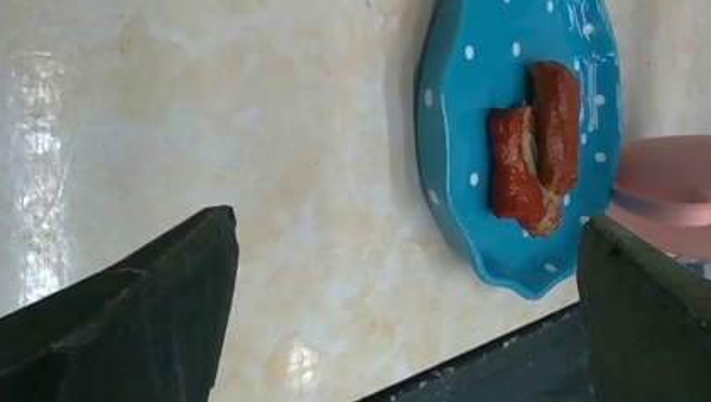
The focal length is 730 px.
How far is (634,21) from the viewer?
0.528 m

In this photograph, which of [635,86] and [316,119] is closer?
[316,119]

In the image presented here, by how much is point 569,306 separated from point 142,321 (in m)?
0.424

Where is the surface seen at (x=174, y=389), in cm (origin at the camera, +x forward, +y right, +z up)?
(11.5, -2.7, -2.8)

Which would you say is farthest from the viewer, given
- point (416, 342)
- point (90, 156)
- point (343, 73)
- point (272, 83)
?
point (416, 342)

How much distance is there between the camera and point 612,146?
453 mm

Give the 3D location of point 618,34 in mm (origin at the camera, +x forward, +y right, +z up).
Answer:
(509, 191, 120)

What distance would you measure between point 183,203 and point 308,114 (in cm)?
6.7

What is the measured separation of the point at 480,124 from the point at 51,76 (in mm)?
217

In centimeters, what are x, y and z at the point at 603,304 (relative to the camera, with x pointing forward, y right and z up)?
(12.7, 4.4, -1.8)

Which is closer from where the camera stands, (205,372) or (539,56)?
(205,372)

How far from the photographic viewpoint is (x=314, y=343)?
1.026 feet

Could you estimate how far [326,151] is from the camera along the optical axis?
307 mm

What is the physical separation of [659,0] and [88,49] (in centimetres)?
47.8

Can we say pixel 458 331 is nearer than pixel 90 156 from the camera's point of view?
No

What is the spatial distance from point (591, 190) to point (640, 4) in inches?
7.20

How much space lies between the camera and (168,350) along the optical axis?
111 mm

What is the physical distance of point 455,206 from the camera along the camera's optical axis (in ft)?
1.125

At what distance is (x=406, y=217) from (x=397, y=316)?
0.047 meters

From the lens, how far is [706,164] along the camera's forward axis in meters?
0.428

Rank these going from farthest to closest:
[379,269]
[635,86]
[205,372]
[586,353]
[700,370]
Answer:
[635,86], [586,353], [379,269], [205,372], [700,370]

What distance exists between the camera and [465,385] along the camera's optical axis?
396 mm

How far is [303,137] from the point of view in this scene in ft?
0.972
